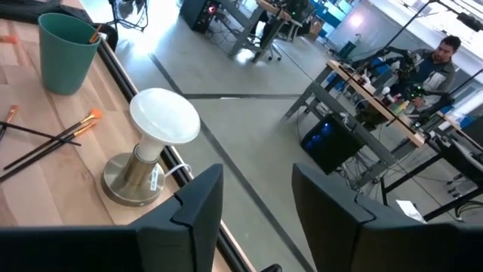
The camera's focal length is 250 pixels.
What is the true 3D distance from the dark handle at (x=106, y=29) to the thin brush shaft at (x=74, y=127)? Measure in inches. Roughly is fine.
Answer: 14 in
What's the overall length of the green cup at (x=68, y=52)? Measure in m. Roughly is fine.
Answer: 0.14 m
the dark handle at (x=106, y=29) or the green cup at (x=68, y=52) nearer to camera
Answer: The green cup
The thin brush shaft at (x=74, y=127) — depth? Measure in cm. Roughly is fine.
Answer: 42 cm
